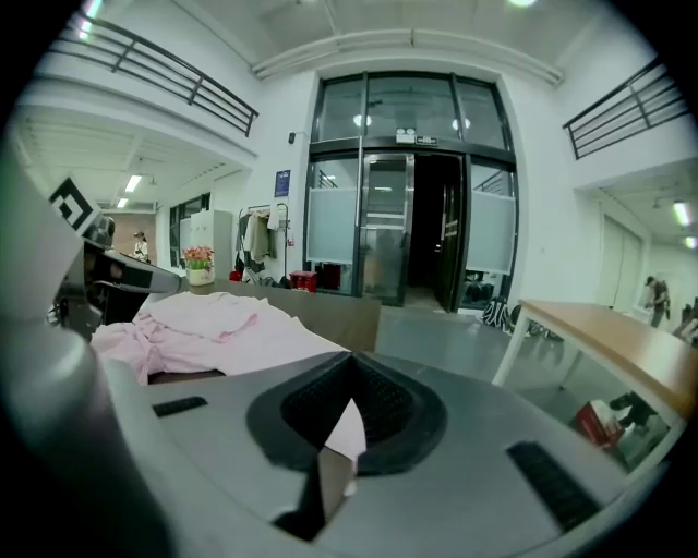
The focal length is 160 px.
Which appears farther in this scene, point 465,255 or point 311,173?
point 311,173

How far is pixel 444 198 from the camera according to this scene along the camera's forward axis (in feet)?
8.387

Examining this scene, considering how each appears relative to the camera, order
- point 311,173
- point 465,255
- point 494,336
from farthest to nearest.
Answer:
1. point 311,173
2. point 465,255
3. point 494,336

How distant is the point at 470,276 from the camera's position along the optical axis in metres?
2.283

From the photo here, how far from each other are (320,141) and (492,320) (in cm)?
406.3

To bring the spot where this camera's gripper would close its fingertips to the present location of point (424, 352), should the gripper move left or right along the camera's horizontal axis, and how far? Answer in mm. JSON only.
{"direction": "right", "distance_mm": 720}

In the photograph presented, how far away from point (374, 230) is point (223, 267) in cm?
292.7

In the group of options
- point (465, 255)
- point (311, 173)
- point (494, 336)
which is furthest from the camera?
point (311, 173)

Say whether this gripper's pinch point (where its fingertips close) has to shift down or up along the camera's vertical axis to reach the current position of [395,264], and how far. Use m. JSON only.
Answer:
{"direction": "up", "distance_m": 0.177}

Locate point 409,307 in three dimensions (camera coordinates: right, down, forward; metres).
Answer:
(0.965, 0.575, 2.535)

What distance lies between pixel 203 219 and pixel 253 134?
195.4cm

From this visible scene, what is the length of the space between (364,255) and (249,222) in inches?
71.83

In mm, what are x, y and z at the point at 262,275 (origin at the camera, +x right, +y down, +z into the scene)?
(-1536, 51, 2696)

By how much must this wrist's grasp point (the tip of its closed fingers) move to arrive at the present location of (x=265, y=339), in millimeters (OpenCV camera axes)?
(-165, 85, 196)

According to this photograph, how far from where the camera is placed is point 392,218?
7.817ft

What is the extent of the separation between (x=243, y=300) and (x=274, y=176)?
275.9cm

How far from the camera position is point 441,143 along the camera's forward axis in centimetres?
191.8

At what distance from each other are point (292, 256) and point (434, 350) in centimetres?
236.9

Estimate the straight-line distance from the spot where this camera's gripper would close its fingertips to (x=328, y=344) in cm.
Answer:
23.4

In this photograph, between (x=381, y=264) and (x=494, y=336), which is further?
(x=381, y=264)

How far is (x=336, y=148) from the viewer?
7.711 feet

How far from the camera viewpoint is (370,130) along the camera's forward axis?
90.03 inches

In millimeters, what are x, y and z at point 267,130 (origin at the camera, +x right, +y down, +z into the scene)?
(-1548, -2691, 2339)

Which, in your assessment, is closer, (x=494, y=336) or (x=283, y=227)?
(x=494, y=336)

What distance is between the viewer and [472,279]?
2.287 m

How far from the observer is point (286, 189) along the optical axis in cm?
241.5

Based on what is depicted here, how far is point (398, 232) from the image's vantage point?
2.388 metres
